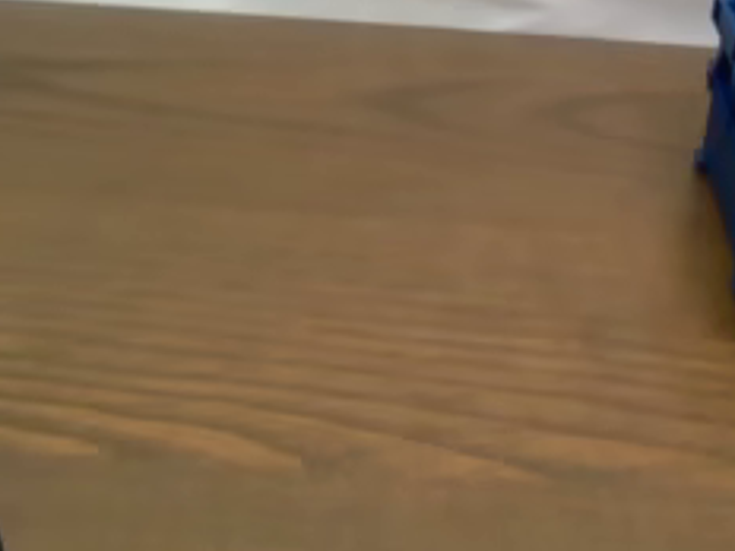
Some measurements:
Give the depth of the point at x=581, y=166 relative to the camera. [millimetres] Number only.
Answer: 477
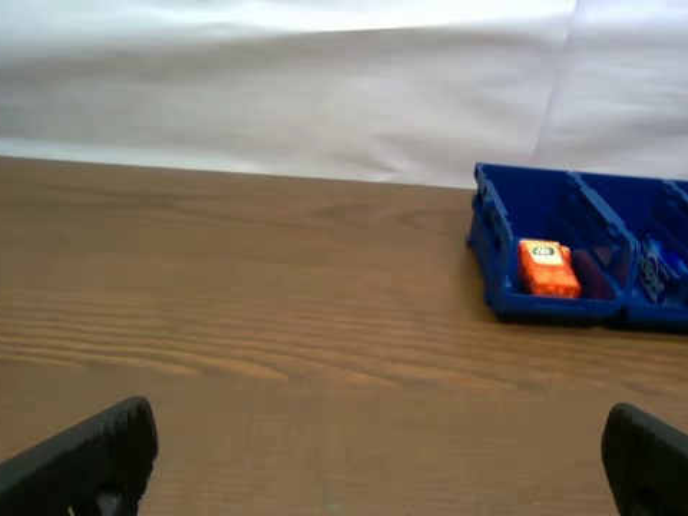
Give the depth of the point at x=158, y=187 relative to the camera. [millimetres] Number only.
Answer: 571
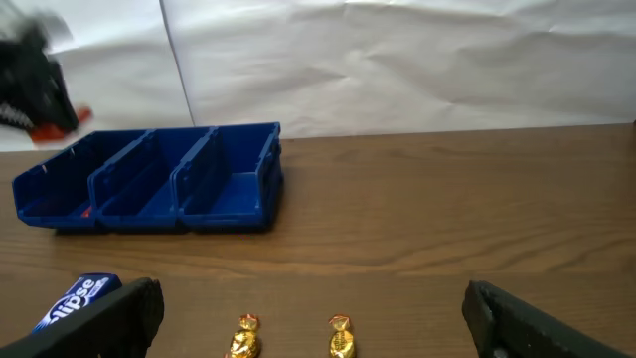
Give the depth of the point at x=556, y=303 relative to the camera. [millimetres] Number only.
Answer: 280
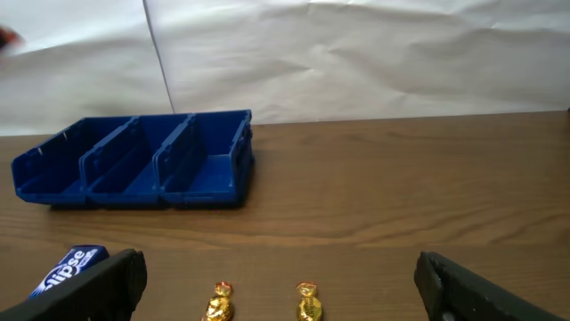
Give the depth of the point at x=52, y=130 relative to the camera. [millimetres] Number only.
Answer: 662
